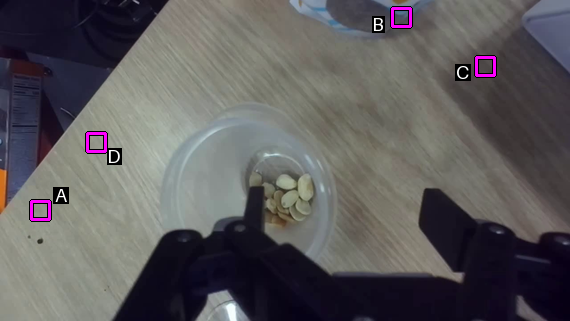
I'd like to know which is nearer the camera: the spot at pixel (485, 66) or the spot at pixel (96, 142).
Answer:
the spot at pixel (485, 66)
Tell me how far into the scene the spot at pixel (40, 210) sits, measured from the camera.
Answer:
approx. 29.6cm
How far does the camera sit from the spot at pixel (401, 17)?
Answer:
approx. 16.0cm
